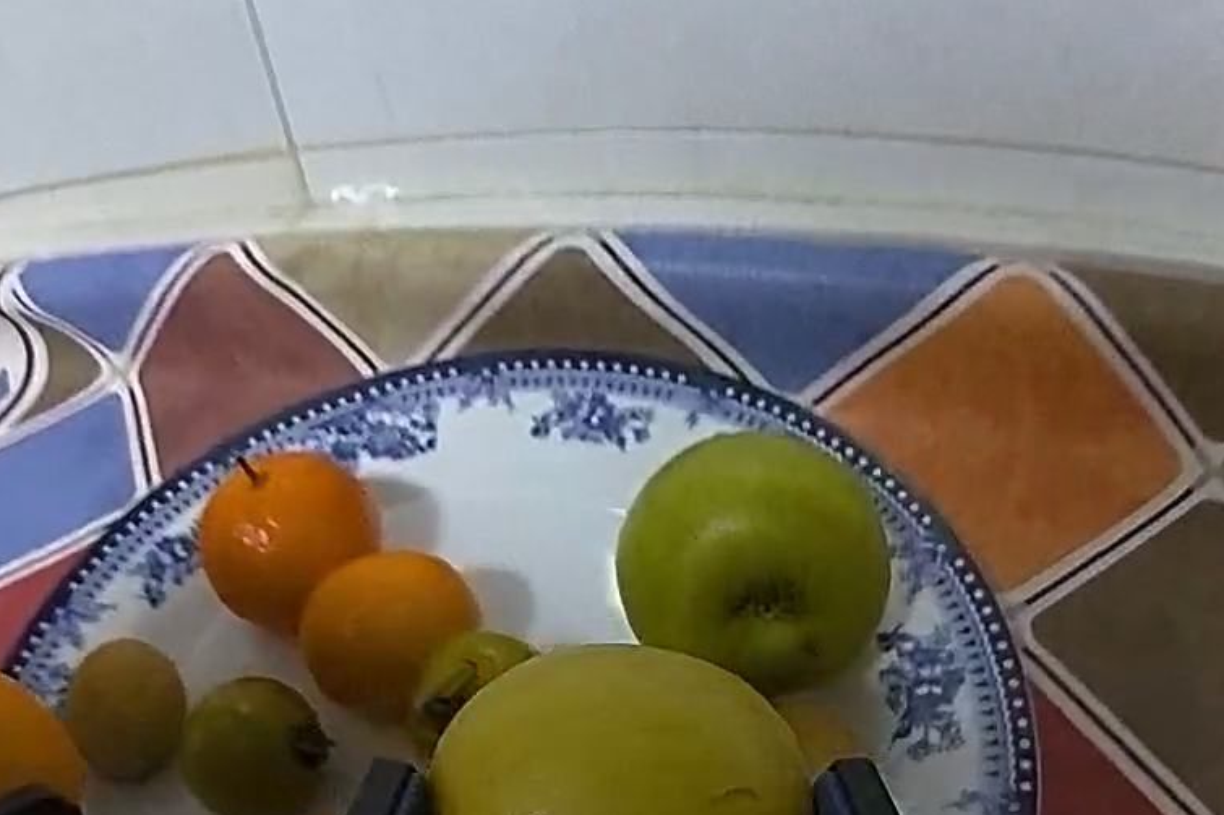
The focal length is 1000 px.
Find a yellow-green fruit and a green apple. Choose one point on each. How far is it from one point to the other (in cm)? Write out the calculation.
Yellow-green fruit: pixel (620, 791), depth ≈ 10.5 cm
Green apple: pixel (754, 564), depth ≈ 16.4 cm
Difference across the image ≈ 3.1 cm
Depth difference = 16.4 - 10.5 = 5.9 cm
Straight-line distance = √(difference across the image² + depth difference²) = √(3.1² + 5.9²) = 6.7 cm
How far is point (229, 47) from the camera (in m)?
0.250
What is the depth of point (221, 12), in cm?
24.1
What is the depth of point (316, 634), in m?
0.186
